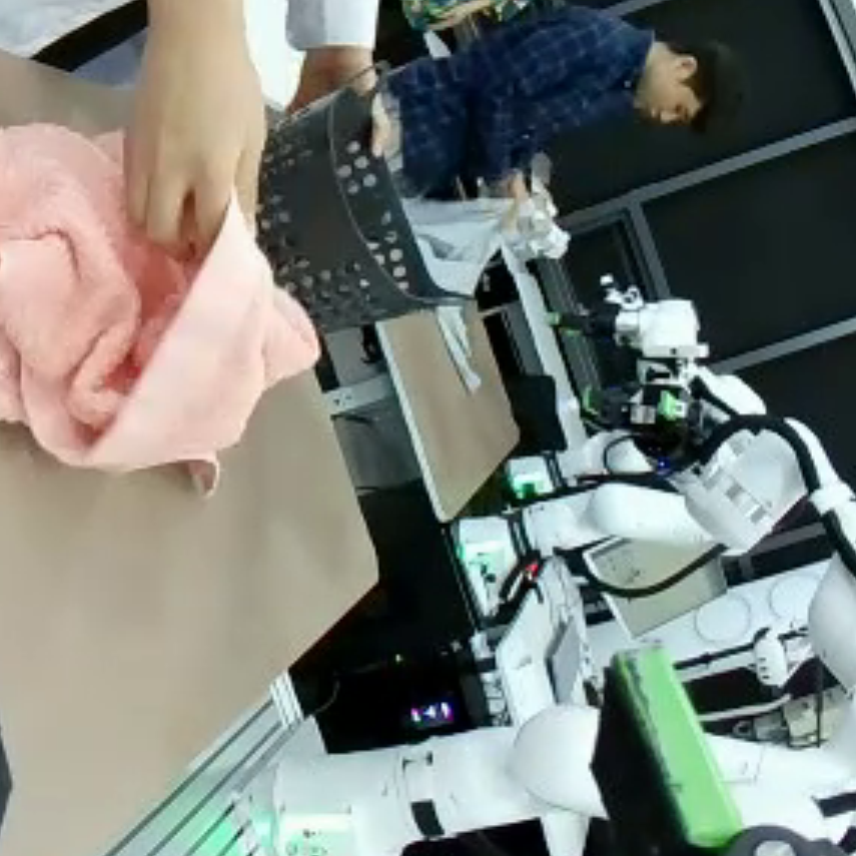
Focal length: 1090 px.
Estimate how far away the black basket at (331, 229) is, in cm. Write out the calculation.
Real size: about 21.4 cm
Edges: (294, 114), (380, 319)
Apparent size = sqrt((380 - 294)^2 + (319 - 114)^2) = 222 px
Depth = focal length * real size / apparent size = 1090 * 21.4 / 222 = 105.1 cm
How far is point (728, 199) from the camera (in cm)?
463.3
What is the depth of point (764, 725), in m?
4.579
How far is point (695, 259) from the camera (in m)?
4.712
